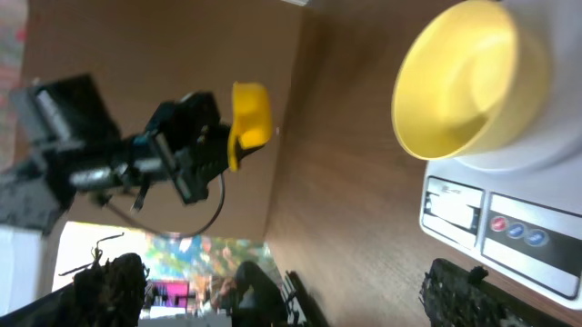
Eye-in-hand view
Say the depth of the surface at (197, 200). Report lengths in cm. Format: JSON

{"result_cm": 32.2}

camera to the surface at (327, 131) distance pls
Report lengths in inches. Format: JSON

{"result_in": 25.3}

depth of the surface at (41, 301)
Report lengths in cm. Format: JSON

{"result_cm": 6.4}

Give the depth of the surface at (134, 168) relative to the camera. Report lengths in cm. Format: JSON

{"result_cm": 30.3}

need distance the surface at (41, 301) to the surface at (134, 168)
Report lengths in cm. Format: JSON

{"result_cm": 26.3}

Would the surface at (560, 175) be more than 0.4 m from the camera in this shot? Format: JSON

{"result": false}

